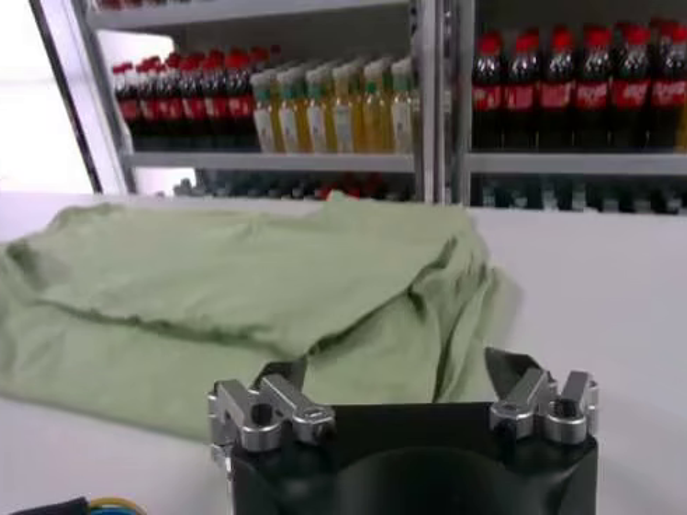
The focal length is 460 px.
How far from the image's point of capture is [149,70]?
1291 mm

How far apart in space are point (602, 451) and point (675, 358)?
3.89 inches

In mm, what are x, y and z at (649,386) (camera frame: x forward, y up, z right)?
(251, -76, 180)

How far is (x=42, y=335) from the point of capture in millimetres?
379

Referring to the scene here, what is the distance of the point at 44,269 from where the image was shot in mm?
505

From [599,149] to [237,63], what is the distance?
885 millimetres

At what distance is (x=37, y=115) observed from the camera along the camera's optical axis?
231.8 cm

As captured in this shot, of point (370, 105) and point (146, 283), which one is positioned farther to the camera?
point (370, 105)

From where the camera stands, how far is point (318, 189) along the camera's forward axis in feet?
4.551

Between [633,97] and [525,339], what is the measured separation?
80.3 centimetres

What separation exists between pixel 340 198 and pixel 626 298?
35.5 centimetres

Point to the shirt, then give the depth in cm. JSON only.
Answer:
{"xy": [216, 288], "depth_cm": 41.9}

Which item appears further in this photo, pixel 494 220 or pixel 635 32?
pixel 635 32

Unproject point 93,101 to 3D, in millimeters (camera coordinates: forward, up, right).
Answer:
(2158, 698, -1115)

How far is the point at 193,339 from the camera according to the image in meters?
0.354

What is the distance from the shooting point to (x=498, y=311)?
337mm

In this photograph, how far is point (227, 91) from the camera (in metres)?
1.194

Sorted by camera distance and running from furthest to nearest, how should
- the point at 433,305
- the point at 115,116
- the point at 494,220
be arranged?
the point at 115,116, the point at 494,220, the point at 433,305
